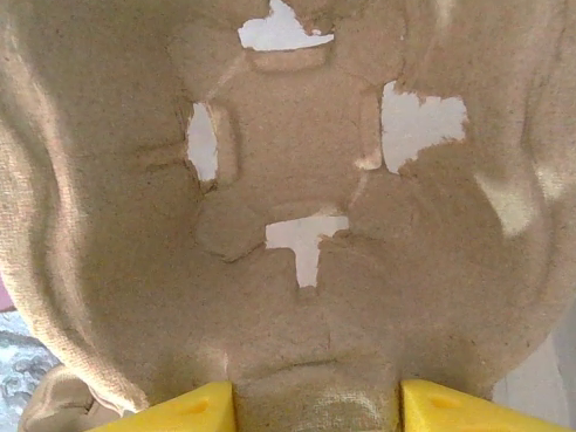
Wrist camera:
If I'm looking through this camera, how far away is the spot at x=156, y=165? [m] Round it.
Looks like 0.10 m.
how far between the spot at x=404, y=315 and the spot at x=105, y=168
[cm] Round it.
That's roughly 7 cm.
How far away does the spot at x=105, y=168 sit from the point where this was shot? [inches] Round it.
Somewhere near 3 in.
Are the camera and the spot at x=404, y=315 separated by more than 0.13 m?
Nope
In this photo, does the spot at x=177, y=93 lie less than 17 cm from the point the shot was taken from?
Yep
